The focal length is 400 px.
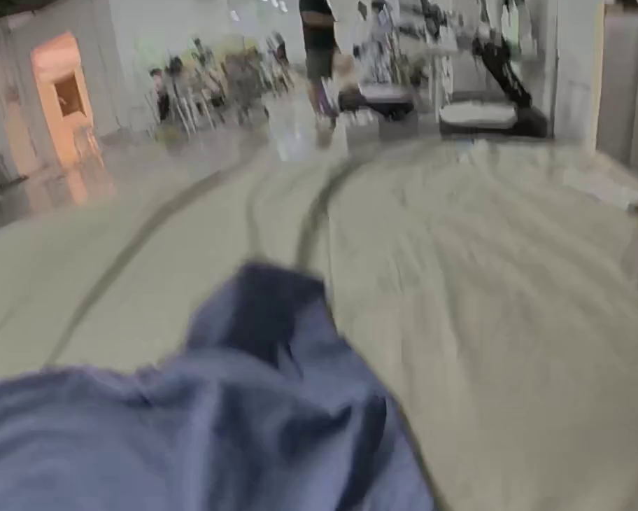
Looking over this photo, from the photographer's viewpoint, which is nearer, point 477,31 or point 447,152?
point 447,152

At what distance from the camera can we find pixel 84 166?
5.277 m

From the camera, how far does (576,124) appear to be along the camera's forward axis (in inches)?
94.18

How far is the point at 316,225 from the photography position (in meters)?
0.525

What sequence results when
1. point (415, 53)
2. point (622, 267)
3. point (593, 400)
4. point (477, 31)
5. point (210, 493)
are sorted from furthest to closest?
point (415, 53)
point (477, 31)
point (622, 267)
point (593, 400)
point (210, 493)

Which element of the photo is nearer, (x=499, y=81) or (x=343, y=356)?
(x=343, y=356)

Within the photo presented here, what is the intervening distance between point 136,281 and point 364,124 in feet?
9.837

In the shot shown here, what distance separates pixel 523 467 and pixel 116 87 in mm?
7621

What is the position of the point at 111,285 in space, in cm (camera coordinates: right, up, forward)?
(-26.9, -2.5, 47.7)

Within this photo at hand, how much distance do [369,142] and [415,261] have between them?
9.631 feet

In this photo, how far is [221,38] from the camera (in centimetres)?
599.0

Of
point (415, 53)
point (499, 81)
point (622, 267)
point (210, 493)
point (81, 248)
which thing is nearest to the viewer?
point (210, 493)

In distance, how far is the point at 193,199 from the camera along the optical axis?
2.372 ft

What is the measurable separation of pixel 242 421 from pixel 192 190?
0.648 meters

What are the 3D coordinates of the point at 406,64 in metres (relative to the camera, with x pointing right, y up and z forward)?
(0.796, 1.950, 3.694)

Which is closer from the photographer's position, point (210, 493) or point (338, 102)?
point (210, 493)

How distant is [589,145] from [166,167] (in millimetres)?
3724

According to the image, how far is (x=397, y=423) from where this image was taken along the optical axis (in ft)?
0.745

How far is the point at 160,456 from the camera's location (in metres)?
0.239

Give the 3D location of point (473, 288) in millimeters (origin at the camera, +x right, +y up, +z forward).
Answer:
(145, -27, 357)

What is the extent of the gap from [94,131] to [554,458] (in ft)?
25.238

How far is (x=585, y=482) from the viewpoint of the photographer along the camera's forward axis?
17.1cm

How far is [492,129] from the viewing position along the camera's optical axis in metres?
2.330
